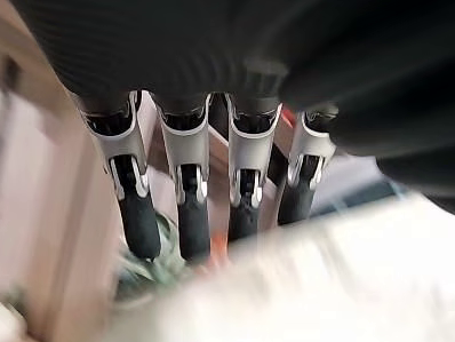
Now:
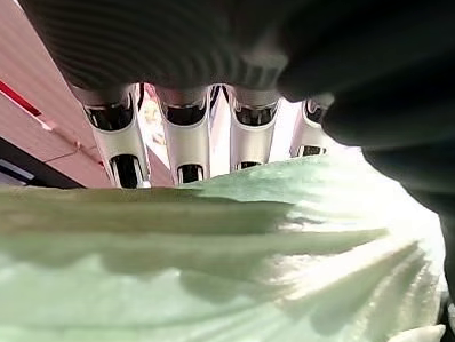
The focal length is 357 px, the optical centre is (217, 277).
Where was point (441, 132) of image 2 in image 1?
on the gripper
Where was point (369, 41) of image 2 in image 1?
on the gripper
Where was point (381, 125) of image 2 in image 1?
on the gripper
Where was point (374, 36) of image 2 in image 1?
on the gripper
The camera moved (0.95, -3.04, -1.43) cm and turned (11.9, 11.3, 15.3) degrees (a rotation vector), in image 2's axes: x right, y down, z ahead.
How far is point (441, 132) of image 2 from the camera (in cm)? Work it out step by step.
In image 1: it moves with the camera, so can't triangulate
Depth: about 4.9 cm
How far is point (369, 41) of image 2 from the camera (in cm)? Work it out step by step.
In image 1: it moves with the camera, so can't triangulate
Depth: about 4.5 cm
